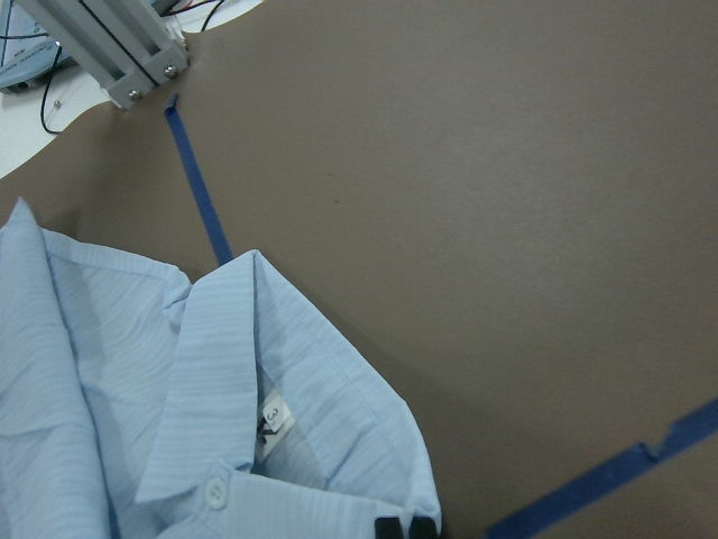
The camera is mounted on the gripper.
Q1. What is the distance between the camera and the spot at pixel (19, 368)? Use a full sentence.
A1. The depth at the spot at pixel (19, 368) is 0.289 m.

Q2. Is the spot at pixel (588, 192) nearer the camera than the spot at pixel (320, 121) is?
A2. Yes.

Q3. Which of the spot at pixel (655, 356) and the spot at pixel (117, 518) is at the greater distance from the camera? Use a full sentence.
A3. Between the spot at pixel (655, 356) and the spot at pixel (117, 518), the object deeper in the scene is the spot at pixel (117, 518).

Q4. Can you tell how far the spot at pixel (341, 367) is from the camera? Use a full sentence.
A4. In camera coordinates, the spot at pixel (341, 367) has a depth of 0.230 m.

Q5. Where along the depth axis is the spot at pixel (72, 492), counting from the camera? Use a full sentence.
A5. From where the picture was taken, the spot at pixel (72, 492) is about 0.243 m away.

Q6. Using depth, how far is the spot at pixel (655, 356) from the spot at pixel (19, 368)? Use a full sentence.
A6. The distance separating the spot at pixel (655, 356) and the spot at pixel (19, 368) is roughly 0.320 m.

